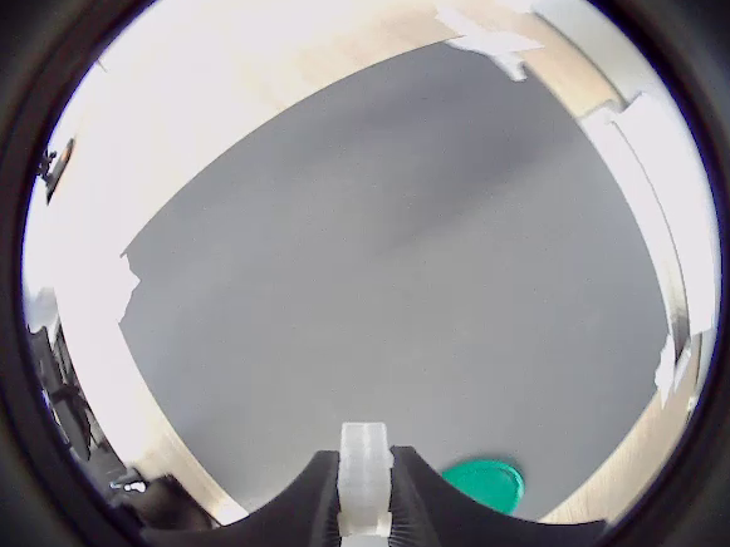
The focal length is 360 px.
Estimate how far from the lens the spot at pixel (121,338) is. It's about 19cm away.
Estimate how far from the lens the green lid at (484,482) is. It's about 18cm away.
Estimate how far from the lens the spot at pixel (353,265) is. It's about 20cm away.
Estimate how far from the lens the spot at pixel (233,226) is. It's about 20cm away.
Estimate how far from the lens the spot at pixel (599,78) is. It's about 21cm away.
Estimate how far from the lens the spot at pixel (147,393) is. It's about 19cm away.
